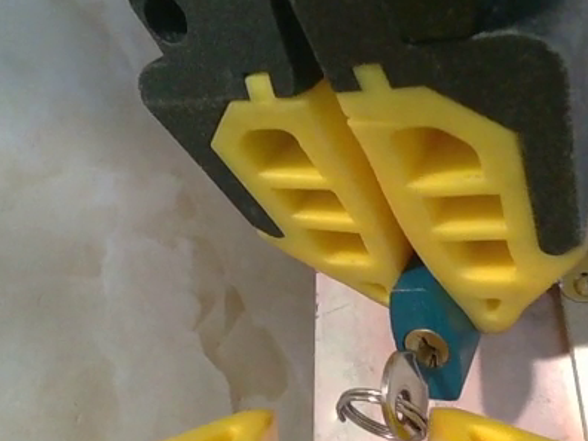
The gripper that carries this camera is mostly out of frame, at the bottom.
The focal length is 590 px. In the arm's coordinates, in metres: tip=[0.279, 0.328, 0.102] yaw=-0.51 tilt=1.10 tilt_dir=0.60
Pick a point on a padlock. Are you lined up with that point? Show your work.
Padlock: pixel (425, 314)
Where the gripper would land if it went straight down: (354, 437)
Offset right in the image ≈ 0.005 m
Offset up in the image ≈ 0.019 m
Image right, in the arm's axes = (cos(yaw), sin(yaw)) = (cos(-0.51), sin(-0.51)) = (0.873, -0.488)
Image up, in the arm's axes = (-sin(yaw), cos(yaw)) = (0.488, 0.873)
Move = offset right × image right + offset up × image up = 0.005 × (0.873, -0.488) + 0.019 × (0.488, 0.873) = (0.014, 0.014) m
New position = tip + move = (0.279, 0.328) + (0.014, 0.014) = (0.293, 0.342) m
Length of the move = √(0.014² + 0.014²) = 0.01980 m
Lined up (within 0.02 m)? 0.01980 < 0.02, so yes
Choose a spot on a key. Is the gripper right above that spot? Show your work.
Key: pixel (406, 386)
Where the gripper would land if it went straight down: (354, 437)
Offset right in the image ≈ 0.005 m
Offset up in the image ≈ 0.008 m
Image right, in the arm's axes = (cos(yaw), sin(yaw)) = (cos(-0.51), sin(-0.51)) = (0.873, -0.488)
Image up, in the arm's axes = (-sin(yaw), cos(yaw)) = (0.488, 0.873)
Move = offset right × image right + offset up × image up = 0.005 × (0.873, -0.488) + 0.008 × (0.488, 0.873) = (0.008, 0.005) m
New position = tip + move = (0.279, 0.328) + (0.008, 0.005) = (0.287, 0.333) m
Length of the move = √(0.008² + 0.005²) = 0.009 m
Lined up (within 0.02 m)? 0.009 < 0.02, so yes
